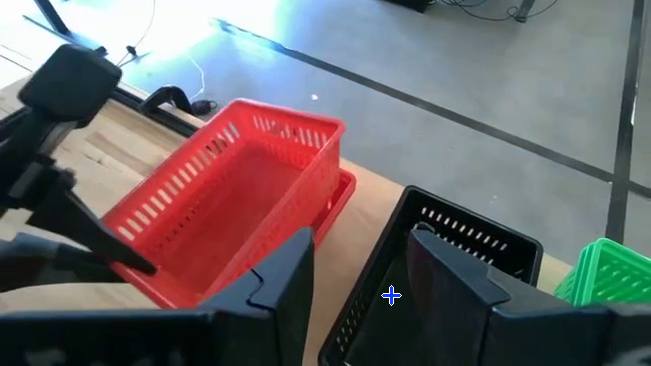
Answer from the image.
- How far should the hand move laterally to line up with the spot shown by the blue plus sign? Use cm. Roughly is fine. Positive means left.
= -4
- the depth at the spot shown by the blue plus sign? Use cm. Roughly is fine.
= 28
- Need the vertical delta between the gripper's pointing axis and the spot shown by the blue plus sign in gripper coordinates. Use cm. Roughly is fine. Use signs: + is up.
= -13
